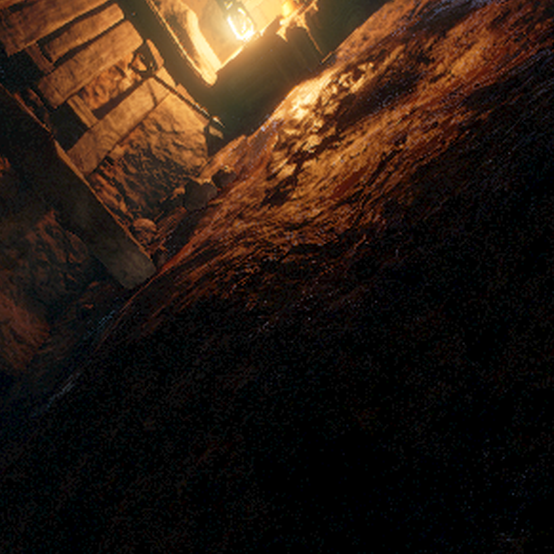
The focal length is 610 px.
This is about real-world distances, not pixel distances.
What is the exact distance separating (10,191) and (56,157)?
1.12 meters

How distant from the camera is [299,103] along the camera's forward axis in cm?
546

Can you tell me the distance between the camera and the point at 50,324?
5385 millimetres

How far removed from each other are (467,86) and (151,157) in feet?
11.9

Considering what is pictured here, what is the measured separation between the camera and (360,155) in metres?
3.91

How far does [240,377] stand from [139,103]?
4.69 metres

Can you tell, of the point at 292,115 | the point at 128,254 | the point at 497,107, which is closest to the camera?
the point at 497,107

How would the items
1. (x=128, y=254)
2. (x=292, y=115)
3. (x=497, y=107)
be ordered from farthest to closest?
(x=292, y=115) → (x=128, y=254) → (x=497, y=107)

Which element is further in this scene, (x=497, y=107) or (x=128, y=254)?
(x=128, y=254)

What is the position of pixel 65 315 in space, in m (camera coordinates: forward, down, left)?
(5.39, 0.35, 1.91)

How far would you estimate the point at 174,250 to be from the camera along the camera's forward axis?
16.8ft

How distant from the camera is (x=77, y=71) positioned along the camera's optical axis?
18.7 feet

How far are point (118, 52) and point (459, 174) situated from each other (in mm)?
4866

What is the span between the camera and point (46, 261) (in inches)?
215

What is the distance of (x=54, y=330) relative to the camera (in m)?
5.27

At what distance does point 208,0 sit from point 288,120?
424cm

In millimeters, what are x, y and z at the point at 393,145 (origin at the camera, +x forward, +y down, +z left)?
(3405, -649, -589)

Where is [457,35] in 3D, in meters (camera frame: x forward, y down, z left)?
(4.46, -1.52, -1.16)

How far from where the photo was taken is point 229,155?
20.4 ft

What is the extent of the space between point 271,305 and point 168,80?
4941 mm

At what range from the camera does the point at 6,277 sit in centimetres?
519

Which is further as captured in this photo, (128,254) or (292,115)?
(292,115)
